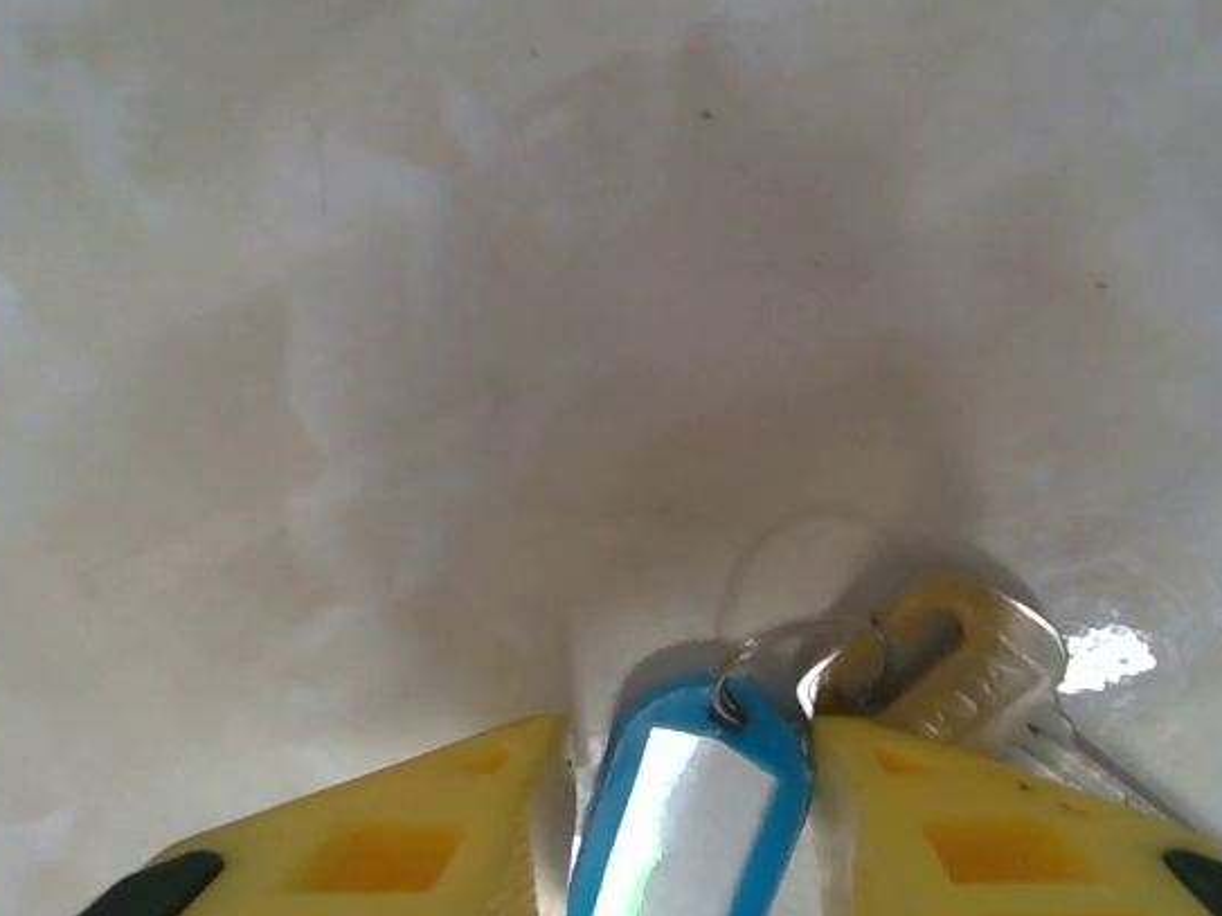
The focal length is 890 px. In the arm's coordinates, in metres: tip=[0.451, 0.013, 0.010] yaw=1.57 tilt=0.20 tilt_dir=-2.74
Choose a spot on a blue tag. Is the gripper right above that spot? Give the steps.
Blue tag: at (689, 822)
Spot straight below the gripper: (695, 758)
Error right in the picture ≈ -0.001 m
Error up in the picture ≈ -0.003 m
Picture right, in the arm's axes = (cos(yaw), sin(yaw)) = (cos(1.57), sin(1.57)) = (0.001, 1.000)
Picture up, in the arm's axes = (-sin(yaw), cos(yaw)) = (-1.000, 0.001)
Move = error right × picture right + error up × picture up = -0.001 × (0.001, 1.000) + (-0.003) × (-1.000, 0.001) = (0.003, -0.001) m
Target = tip + move = (0.451, 0.013) + (0.003, -0.001) = (0.454, 0.012) m
Length of the move = √(0.003² + (-0.001)²) = 0.003 m
Lined up (within 0.02 m)? 0.003 < 0.02, so yes
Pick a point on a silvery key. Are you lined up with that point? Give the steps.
Silvery key: at (980, 665)
Spot straight below the gripper: (695, 758)
Error right in the picture ≈ 0.028 m
Error up in the picture ≈ 0.012 m
Picture right, in the arm's axes = (cos(yaw), sin(yaw)) = (cos(1.57), sin(1.57)) = (0.001, 1.000)
Picture up, in the arm's axes = (-sin(yaw), cos(yaw)) = (-1.000, 0.001)
Move = error right × picture right + error up × picture up = 0.028 × (0.001, 1.000) + 0.012 × (-1.000, 0.001) = (-0.012, 0.028) m
Target = tip + move = (0.451, 0.013) + (-0.012, 0.028) = (0.439, 0.041) m
Length of the move = √((-0.012)² + 0.028²) = 0.030 m
Lined up (within 0.02 m)? 0.030 ≥ 0.02, so no
